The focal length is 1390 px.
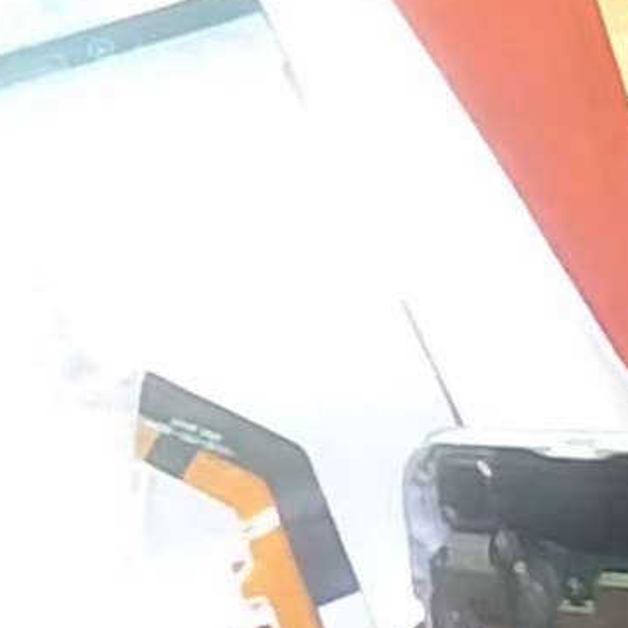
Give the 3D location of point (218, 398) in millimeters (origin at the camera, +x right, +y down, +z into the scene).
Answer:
(-19, 17, 287)

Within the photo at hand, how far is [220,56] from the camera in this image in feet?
1.095

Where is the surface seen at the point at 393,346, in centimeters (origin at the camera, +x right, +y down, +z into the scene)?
(1.7, 0.7, 30.0)

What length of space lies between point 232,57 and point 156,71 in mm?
19

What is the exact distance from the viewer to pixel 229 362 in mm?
292

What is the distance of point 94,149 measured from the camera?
12.59 inches

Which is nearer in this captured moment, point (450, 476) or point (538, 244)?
point (450, 476)

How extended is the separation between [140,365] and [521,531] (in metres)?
0.129

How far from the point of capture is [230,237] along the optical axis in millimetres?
307

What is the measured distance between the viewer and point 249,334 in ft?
0.970

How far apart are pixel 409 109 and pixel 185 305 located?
76 mm

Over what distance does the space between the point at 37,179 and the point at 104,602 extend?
9.7cm

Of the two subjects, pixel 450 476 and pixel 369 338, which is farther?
pixel 369 338

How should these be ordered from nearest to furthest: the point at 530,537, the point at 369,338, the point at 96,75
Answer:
the point at 530,537 < the point at 369,338 < the point at 96,75

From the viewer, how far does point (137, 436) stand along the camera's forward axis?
28.6 centimetres

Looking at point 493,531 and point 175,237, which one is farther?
point 175,237

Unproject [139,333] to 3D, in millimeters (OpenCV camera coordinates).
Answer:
(-36, 4, 292)

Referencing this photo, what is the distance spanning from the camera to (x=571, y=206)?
1.071 feet

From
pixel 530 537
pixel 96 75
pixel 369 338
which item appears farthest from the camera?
pixel 96 75

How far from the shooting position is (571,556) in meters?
0.172

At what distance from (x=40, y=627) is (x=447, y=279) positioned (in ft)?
0.363

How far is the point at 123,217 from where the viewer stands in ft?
1.012
